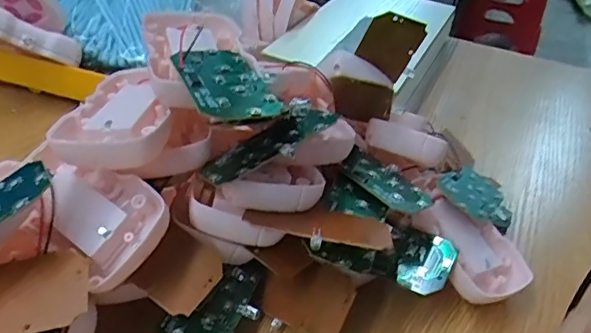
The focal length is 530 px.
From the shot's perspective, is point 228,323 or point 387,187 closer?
point 228,323

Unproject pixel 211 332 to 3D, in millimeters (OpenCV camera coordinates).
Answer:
(-43, 86, 272)

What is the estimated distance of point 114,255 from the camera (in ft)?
0.825

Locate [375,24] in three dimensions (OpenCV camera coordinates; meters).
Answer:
(0.051, -0.090, 0.336)

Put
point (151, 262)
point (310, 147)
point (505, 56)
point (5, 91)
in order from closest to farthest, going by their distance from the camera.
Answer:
point (151, 262)
point (310, 147)
point (5, 91)
point (505, 56)

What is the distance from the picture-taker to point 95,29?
485 millimetres

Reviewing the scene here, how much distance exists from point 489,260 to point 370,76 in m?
0.139

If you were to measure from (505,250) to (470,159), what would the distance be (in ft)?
0.438

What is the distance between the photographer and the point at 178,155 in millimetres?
261

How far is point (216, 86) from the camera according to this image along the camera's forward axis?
24.2cm

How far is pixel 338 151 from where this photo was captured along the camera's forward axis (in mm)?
300

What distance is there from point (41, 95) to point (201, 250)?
0.917 ft

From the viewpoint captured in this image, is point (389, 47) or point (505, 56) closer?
point (389, 47)

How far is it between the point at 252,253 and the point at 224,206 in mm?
30

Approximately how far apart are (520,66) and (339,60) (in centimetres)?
43.0

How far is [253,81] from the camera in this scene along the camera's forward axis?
0.827 feet

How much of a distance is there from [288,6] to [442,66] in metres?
0.217

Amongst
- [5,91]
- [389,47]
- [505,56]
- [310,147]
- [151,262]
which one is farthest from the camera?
[505,56]

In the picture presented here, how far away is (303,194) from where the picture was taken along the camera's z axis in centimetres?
27.0

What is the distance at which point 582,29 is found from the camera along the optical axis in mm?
2151

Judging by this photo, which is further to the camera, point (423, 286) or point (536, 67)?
point (536, 67)

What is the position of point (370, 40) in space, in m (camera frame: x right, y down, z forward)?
(0.049, -0.082, 0.342)

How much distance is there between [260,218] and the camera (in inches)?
10.38
